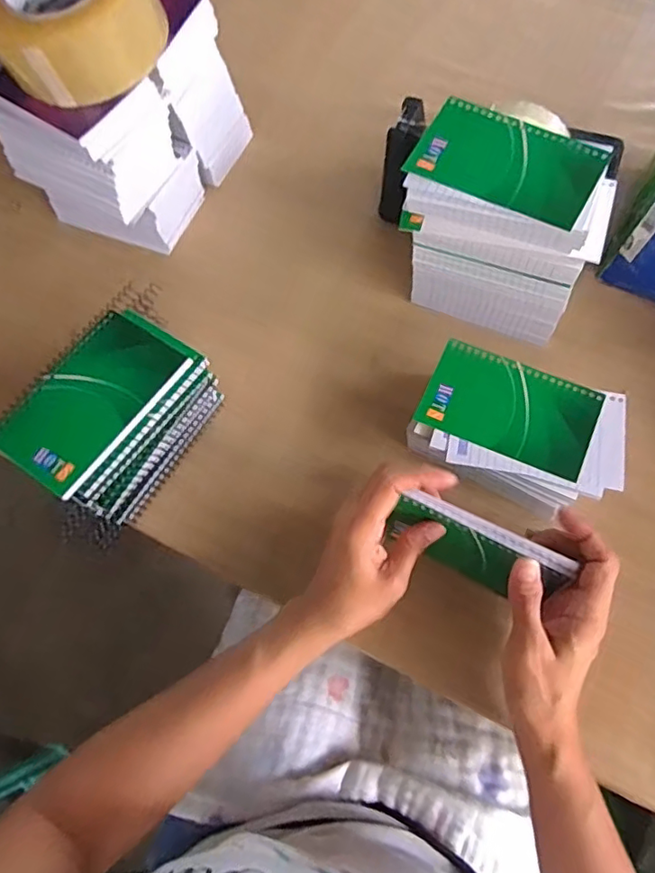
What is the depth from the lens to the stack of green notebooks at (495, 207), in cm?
47.2
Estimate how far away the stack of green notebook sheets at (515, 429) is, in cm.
45.2
